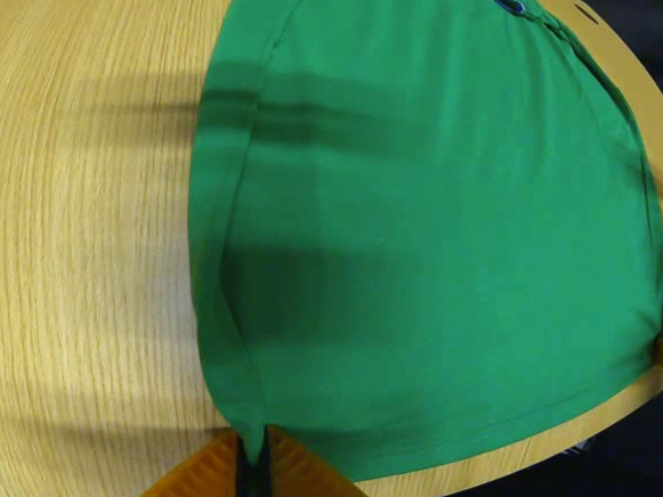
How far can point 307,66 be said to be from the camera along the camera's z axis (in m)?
0.151

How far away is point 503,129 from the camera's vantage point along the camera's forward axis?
7.22 inches

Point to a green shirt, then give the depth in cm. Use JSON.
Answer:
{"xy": [431, 214], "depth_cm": 16.1}

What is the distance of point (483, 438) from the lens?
164mm

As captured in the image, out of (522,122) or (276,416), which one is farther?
(522,122)

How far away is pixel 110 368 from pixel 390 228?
13.5cm

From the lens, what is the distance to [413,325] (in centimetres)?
15.4

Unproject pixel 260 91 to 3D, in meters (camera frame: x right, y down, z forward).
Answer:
(-0.027, -0.079, 0.145)

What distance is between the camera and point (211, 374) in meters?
0.130

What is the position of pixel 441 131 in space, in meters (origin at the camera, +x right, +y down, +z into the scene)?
(0.056, -0.066, 0.168)

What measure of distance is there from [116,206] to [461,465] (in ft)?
0.759

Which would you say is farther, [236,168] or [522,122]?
[522,122]

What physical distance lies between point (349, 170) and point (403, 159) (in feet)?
0.091

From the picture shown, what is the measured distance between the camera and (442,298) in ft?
0.523

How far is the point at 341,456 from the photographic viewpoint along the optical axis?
140 millimetres

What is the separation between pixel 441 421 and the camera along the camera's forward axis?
0.511 ft

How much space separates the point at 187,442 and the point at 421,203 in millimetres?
157

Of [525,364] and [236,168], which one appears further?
[525,364]
